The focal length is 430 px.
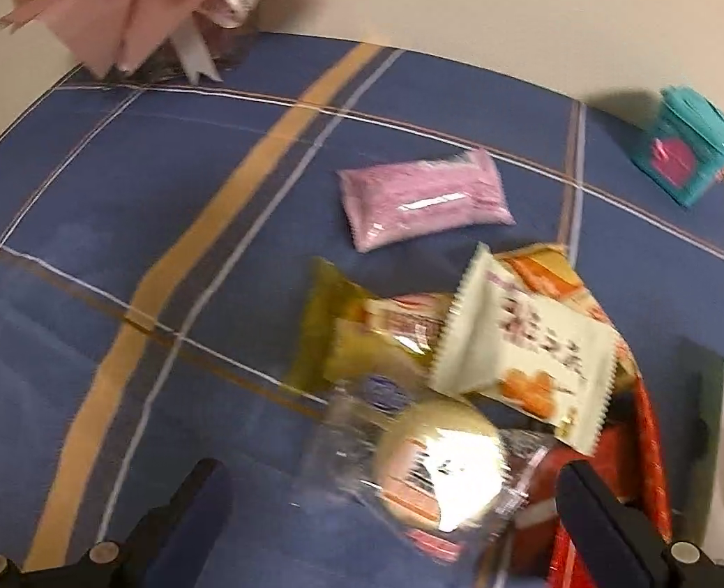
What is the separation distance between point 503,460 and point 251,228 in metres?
0.208

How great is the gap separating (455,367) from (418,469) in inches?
1.76

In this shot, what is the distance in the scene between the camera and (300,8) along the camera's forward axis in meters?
0.420

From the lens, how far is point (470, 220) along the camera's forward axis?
267mm

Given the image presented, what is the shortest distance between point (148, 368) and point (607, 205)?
13.62 inches

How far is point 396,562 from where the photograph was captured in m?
0.171

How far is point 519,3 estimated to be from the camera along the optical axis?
33.8cm

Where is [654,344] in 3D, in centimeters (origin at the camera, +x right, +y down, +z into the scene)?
(19.1, 2.8, 23.3)

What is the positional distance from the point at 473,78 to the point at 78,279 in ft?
1.304

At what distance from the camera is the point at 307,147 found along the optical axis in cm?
32.1

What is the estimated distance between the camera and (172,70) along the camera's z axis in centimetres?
39.1

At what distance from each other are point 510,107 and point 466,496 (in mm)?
349

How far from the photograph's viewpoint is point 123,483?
0.613ft

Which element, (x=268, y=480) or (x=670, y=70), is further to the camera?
(x=670, y=70)

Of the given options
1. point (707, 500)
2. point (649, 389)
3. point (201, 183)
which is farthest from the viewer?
point (201, 183)

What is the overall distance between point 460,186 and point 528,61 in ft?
0.824

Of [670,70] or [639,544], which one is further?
[670,70]

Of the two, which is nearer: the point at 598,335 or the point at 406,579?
the point at 406,579

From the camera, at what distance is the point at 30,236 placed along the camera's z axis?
11.05 inches

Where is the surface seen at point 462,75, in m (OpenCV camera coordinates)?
(0.098, -0.228, 0.394)

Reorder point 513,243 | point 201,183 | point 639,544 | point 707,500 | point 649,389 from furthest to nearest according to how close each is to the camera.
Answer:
point 201,183 → point 513,243 → point 649,389 → point 707,500 → point 639,544

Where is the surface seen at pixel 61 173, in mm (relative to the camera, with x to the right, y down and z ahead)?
(-283, -123, 322)

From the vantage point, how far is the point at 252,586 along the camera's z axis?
163 mm
